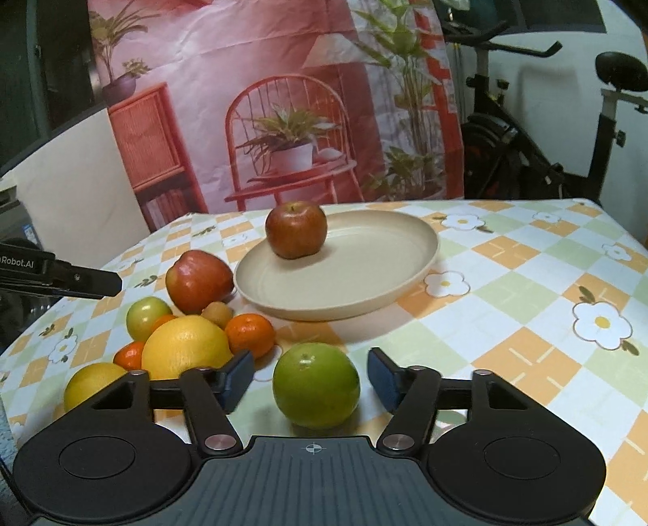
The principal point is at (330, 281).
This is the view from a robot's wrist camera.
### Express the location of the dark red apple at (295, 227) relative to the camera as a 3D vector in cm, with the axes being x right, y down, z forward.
-1.5, -5.7, 30.1

